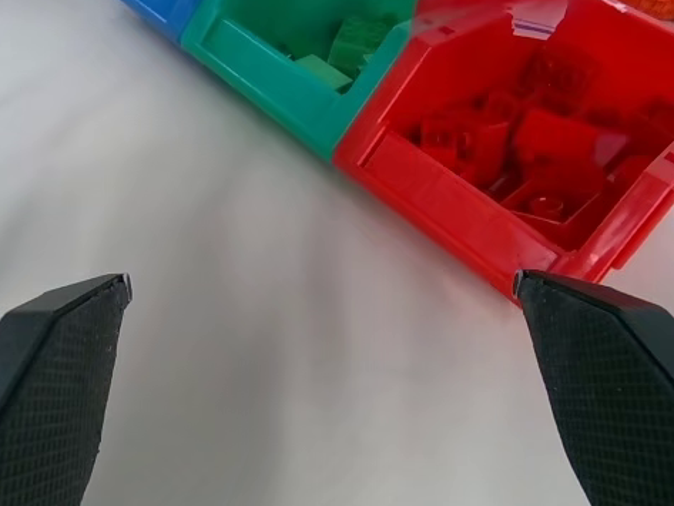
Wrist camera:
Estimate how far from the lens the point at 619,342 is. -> 7.5cm.
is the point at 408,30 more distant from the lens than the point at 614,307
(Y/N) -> Y.
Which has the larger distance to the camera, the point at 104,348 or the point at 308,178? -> The point at 308,178.
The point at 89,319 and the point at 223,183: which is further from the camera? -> The point at 223,183.
